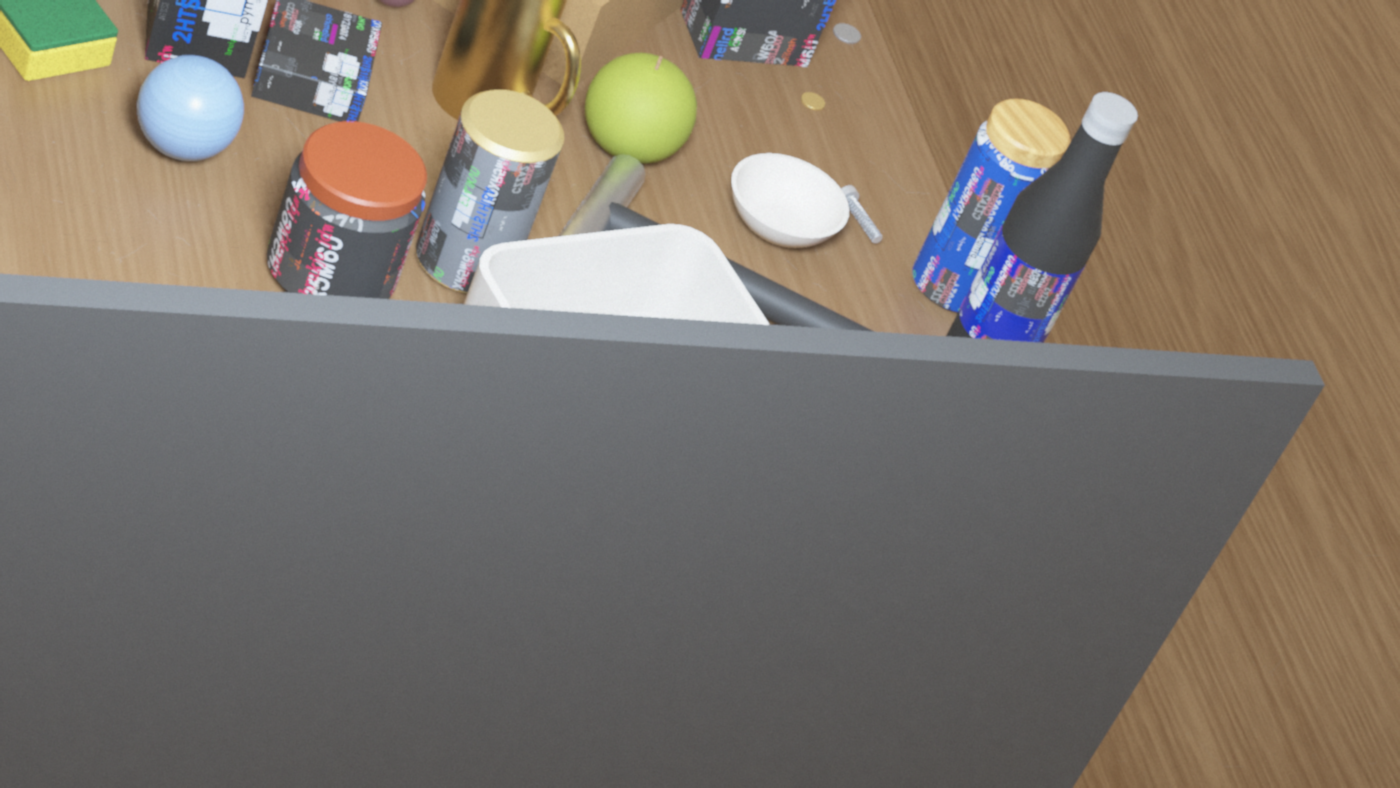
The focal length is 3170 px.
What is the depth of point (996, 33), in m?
4.115
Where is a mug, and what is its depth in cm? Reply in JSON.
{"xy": [503, 51], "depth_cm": 210.0}
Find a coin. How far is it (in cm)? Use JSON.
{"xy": [847, 33], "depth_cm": 235.8}
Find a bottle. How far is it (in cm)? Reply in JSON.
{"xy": [1047, 235], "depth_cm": 201.8}
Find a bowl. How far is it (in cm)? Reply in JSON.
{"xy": [788, 200], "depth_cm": 218.6}
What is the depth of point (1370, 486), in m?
3.688
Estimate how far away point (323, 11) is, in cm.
213.3
